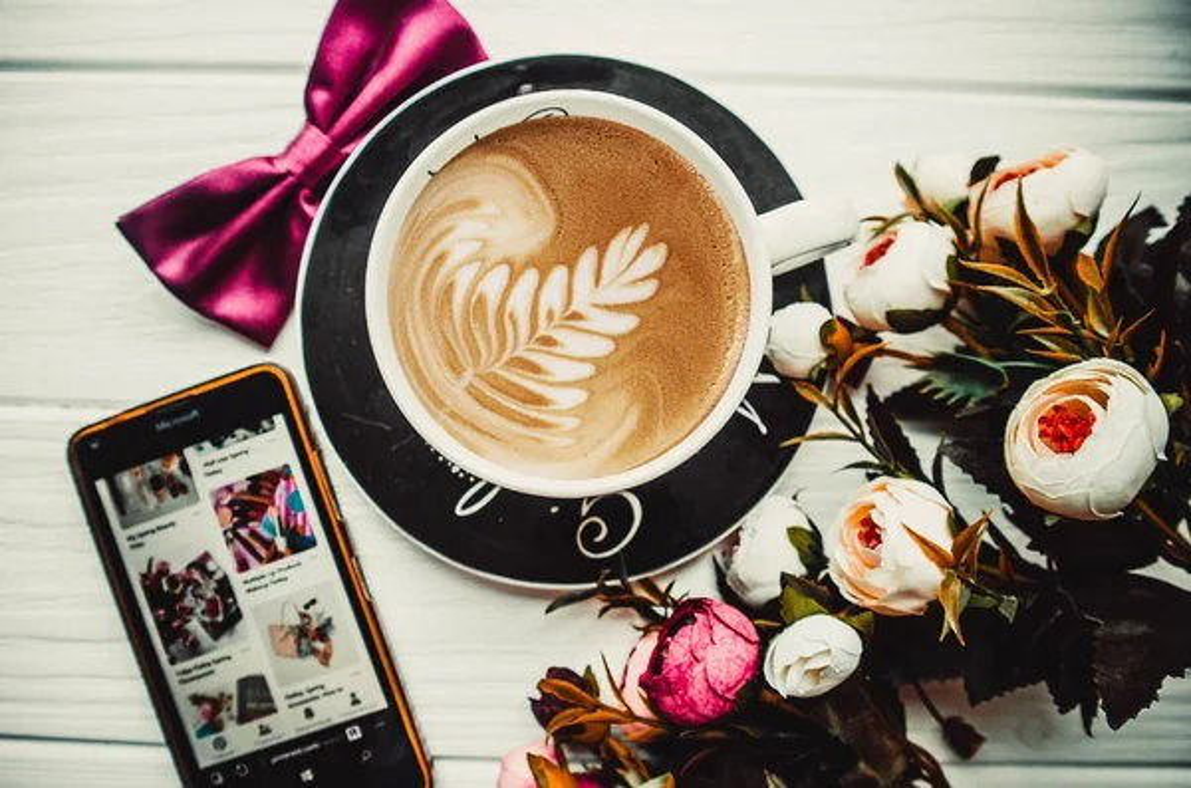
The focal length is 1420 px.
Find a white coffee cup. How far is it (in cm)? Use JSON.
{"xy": [759, 241], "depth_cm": 38.8}
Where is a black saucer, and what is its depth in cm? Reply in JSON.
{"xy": [473, 501], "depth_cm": 43.4}
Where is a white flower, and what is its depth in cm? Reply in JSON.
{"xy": [1086, 439], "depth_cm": 34.6}
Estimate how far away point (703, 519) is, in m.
0.436
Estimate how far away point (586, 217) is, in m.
0.406
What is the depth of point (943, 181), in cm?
41.6
